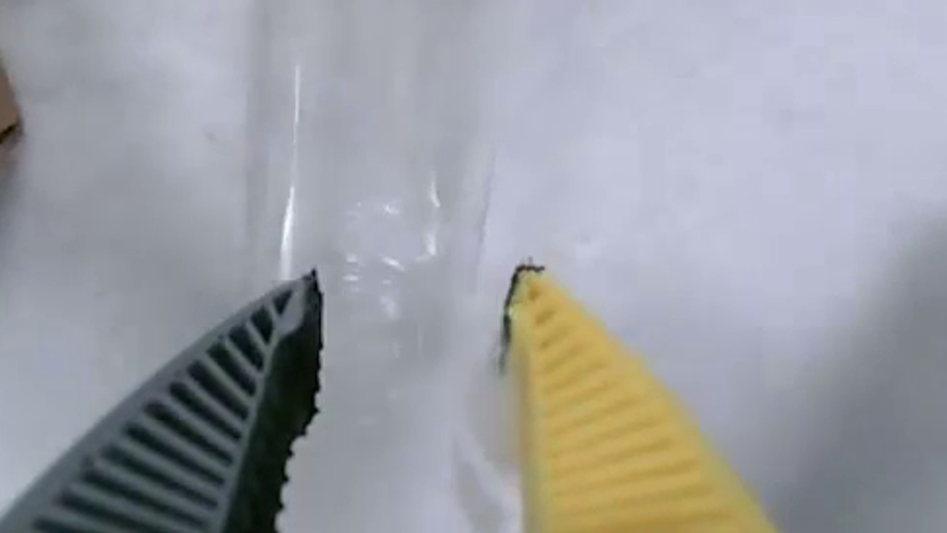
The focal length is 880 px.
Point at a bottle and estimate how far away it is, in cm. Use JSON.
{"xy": [370, 176], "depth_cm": 18.3}
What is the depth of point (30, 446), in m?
0.222
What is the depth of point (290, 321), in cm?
11.7
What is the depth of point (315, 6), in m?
0.170
